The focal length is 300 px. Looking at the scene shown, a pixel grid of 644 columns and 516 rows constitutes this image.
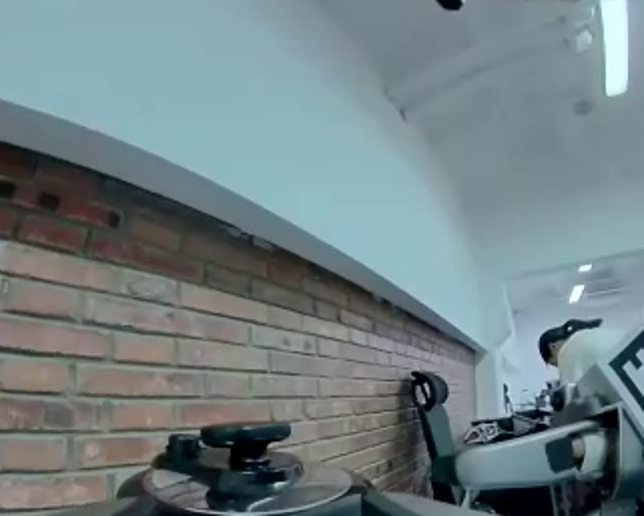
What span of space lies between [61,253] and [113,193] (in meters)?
0.158

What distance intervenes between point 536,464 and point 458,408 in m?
2.133

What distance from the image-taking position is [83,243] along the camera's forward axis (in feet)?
1.386

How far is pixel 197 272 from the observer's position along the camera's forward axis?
1.945 ft

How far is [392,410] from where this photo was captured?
3.539ft

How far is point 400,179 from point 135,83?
1.148m

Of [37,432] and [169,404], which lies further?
[169,404]

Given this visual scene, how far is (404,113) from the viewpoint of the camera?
196.3cm

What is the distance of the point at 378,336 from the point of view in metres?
1.137

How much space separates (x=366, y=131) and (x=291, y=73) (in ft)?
1.397

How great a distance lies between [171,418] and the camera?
1.415 ft

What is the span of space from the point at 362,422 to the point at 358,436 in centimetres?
5.2

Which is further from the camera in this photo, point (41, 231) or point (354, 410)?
point (354, 410)

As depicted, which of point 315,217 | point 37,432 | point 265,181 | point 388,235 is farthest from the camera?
point 388,235

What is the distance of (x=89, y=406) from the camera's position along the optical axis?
33.3 cm

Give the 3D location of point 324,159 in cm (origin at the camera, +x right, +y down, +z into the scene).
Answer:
(0.9, -27.3, 86.8)

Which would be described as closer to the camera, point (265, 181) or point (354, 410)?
point (265, 181)

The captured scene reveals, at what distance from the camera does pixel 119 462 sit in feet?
1.080

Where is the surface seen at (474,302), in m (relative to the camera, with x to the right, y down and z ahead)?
(1.156, 0.285, 2.227)

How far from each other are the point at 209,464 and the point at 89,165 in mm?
499

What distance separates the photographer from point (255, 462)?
0.218m

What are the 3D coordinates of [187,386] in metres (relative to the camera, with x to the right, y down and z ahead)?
(-0.246, 0.229, 0.481)

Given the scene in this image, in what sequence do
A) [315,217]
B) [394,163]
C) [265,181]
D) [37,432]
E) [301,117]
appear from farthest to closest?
[394,163] > [301,117] > [315,217] > [265,181] > [37,432]
